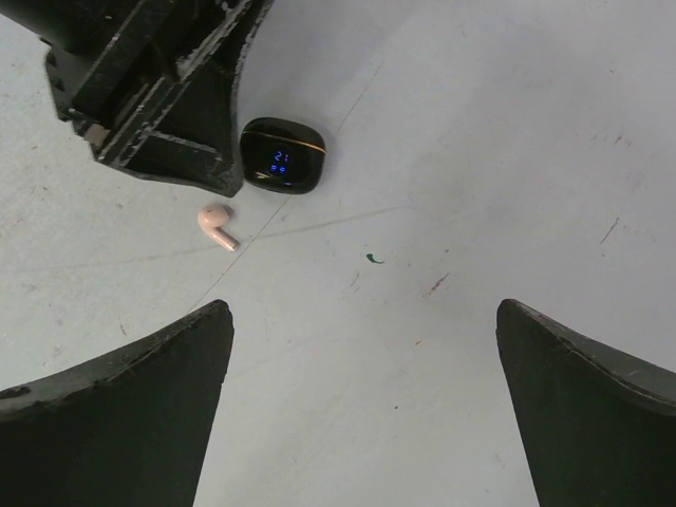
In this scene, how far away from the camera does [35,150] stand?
0.933 feet

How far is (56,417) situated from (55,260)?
24.8 cm

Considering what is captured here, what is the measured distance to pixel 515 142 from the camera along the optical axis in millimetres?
322

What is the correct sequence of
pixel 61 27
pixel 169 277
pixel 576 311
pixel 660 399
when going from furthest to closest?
pixel 576 311, pixel 169 277, pixel 61 27, pixel 660 399

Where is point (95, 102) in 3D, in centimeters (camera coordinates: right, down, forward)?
(-9.6, -6.0, 18.5)

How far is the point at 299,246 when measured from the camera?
0.976 feet

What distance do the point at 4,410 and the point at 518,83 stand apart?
0.349 meters

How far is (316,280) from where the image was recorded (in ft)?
0.973

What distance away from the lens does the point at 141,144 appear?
20.0cm

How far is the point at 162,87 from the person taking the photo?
18.2cm

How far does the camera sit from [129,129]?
0.620 ft

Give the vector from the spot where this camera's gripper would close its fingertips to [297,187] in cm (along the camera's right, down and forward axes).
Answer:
(-3.3, -5.9, 13.4)

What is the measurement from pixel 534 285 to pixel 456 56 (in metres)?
0.174

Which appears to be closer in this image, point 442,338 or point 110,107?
point 110,107

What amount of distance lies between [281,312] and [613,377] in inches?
9.08

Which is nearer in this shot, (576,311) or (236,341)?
(236,341)

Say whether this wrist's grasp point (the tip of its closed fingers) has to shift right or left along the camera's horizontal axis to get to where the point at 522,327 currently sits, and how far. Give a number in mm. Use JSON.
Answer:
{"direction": "right", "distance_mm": 42}

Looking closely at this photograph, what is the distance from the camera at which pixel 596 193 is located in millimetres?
326

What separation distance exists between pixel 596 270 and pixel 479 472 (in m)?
0.165

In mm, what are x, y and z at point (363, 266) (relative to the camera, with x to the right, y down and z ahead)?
(18, 9, 301)

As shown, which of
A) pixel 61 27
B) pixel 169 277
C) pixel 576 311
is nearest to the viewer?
pixel 61 27

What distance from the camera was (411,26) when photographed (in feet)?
1.053

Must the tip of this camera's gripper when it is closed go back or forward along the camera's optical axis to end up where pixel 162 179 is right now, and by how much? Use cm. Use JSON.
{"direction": "forward", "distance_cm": 7.8}

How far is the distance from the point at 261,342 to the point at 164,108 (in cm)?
15.4

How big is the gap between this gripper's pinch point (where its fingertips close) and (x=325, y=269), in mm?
150

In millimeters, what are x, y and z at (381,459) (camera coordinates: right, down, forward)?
(29, 133, 291)
